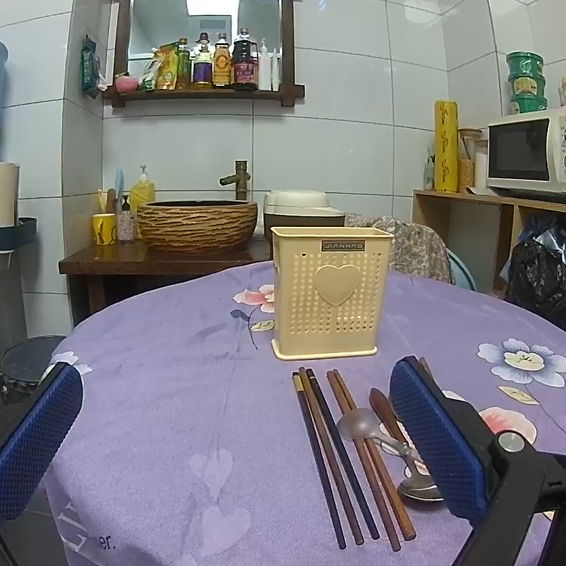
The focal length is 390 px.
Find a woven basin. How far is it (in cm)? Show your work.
Position in the image: (188, 227)
Endpoints: (197, 200), (197, 252)
Size in the image = 252 − 200 = 52 px
Real size ≈ 14.5 cm
Distance = focal length × real size ÷ size in the image = 390 × 14.5 ÷ 52 = 108.8 cm
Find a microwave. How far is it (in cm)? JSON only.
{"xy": [533, 148], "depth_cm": 86.2}
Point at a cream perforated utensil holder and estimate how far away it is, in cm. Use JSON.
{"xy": [330, 275], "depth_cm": 43.3}
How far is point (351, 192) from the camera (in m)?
1.498
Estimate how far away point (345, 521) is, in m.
0.204
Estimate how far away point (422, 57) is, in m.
1.400
